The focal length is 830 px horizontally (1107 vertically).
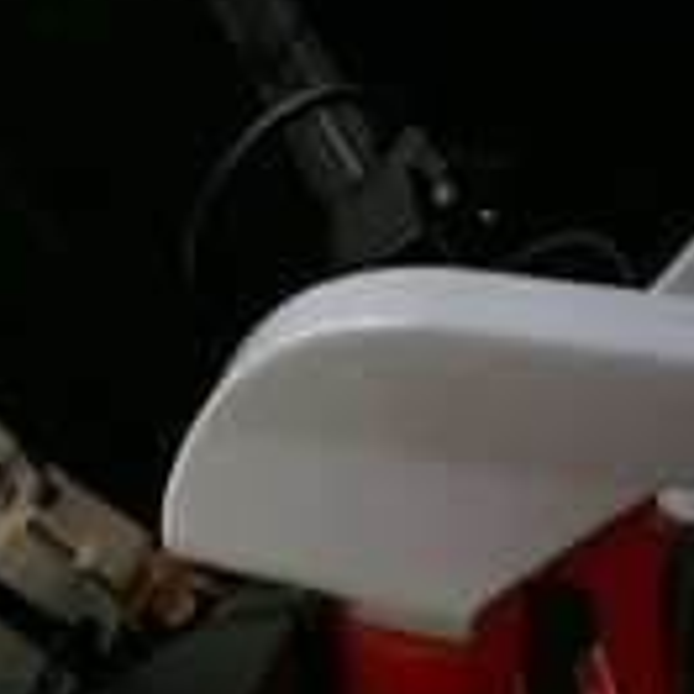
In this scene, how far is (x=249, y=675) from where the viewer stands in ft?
0.314

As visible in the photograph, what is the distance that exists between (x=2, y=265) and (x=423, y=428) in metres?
0.787

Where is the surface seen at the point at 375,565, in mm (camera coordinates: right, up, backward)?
(4, -21, -104)

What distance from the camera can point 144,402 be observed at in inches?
33.38

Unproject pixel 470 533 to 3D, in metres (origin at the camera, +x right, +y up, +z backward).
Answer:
(0.015, -0.017, -0.101)

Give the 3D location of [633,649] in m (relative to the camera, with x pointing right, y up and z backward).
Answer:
(0.041, -0.033, -0.114)

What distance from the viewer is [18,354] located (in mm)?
832

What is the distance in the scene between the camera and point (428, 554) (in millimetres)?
103

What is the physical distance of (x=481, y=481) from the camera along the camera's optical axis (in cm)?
9.8

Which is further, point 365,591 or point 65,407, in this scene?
point 65,407

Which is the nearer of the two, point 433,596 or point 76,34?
point 433,596

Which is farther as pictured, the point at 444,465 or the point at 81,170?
the point at 81,170

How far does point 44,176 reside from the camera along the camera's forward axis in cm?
79.3

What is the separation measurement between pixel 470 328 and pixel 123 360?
2.555 feet

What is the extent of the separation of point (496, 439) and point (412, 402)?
0.011 metres

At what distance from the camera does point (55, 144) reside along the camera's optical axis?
786 millimetres

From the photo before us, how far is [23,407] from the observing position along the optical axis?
84.3 centimetres

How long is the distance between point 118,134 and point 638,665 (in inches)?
28.94

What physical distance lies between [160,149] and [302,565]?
0.718 metres

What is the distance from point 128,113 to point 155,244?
90mm

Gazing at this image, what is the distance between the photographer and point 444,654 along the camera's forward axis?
4.23 inches
